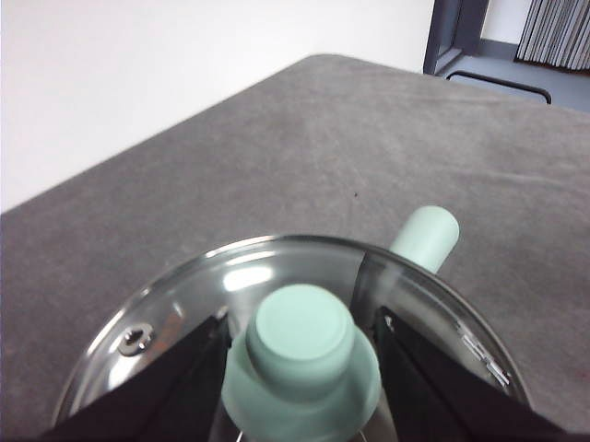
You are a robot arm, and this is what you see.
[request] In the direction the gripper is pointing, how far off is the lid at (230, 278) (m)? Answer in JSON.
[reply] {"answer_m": 0.072}
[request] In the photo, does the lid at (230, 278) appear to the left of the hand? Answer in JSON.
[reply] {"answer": true}
